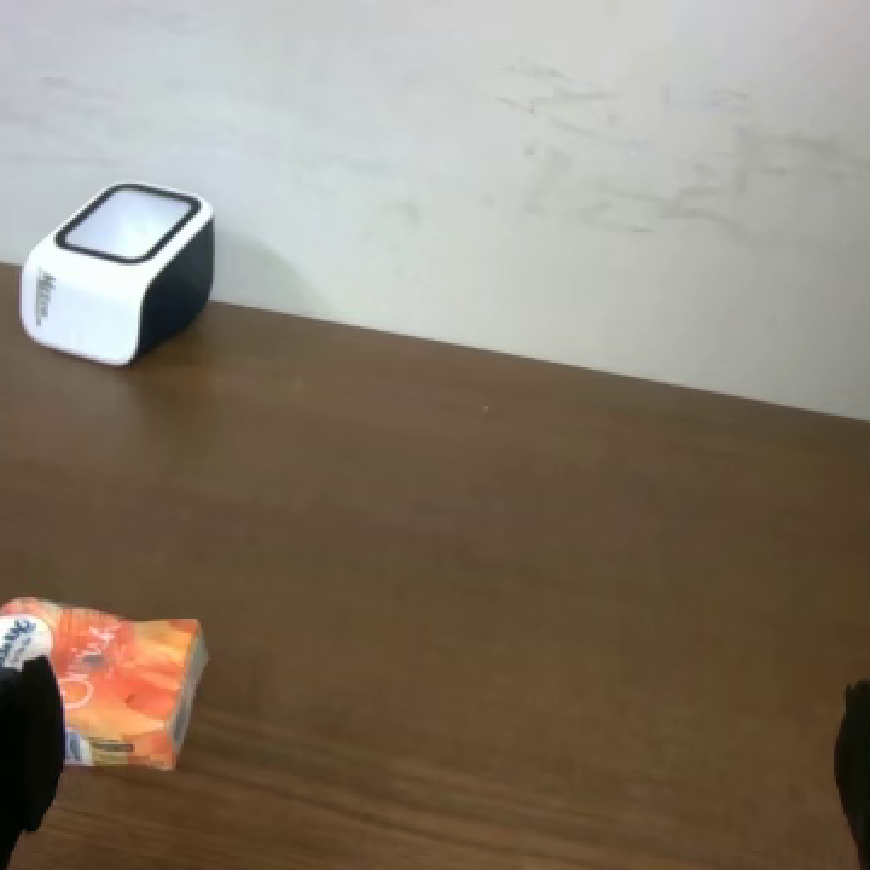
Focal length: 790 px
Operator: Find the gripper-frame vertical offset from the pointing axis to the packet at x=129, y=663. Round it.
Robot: 12 cm down.
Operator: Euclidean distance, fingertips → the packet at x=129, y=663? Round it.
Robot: 21 cm.
